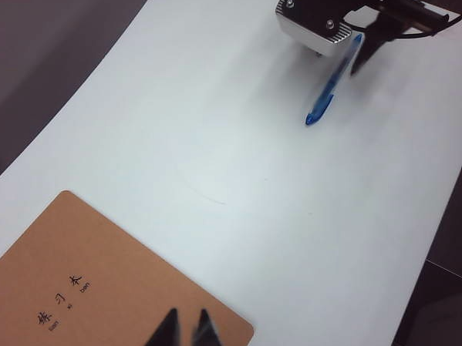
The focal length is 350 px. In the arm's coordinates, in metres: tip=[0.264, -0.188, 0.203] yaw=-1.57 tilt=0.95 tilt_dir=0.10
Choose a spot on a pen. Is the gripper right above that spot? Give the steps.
Pen: pixel (331, 88)
Going straight down, the gripper lands at: (246, 340)
Error right in the image ~ 0.103 m
Error up in the image ~ 0.273 m
Image right, in the arm's axes = (cos(yaw), sin(yaw)) = (cos(-1.57), sin(-1.57)) = (0.001, -1.000)
Image up, in the arm's axes = (-sin(yaw), cos(yaw)) = (1.000, 0.001)
Move = error right * image right + error up * image up = 0.103 * (0.001, -1.000) + 0.273 * (1.000, 0.001) = (0.273, -0.103) m
New position = tip + move = (0.264, -0.188) + (0.273, -0.103) = (0.537, -0.291) m
Length of the move = sqrt(0.273**2 + (-0.103)**2) = 0.292 m
Lined up (within 0.02 m)? 0.292 >= 0.02, so no
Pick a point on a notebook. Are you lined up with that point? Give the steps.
Notebook: pixel (99, 297)
Going straight down, the gripper lands at: (246, 340)
Error right in the image ~ -0.143 m
Error up in the image ~ 0.035 m
Image right, in the arm's axes = (cos(yaw), sin(yaw)) = (cos(-1.57), sin(-1.57)) = (0.001, -1.000)
Image up, in the arm's axes = (-sin(yaw), cos(yaw)) = (1.000, 0.001)
Move = error right * image right + error up * image up = -0.143 * (0.001, -1.000) + 0.035 * (1.000, 0.001) = (0.035, 0.143) m
New position = tip + move = (0.264, -0.188) + (0.035, 0.143) = (0.299, -0.045) m
Length of the move = sqrt(0.035**2 + 0.143**2) = 0.147 m
Lined up (within 0.02 m)? 0.147 >= 0.02, so no
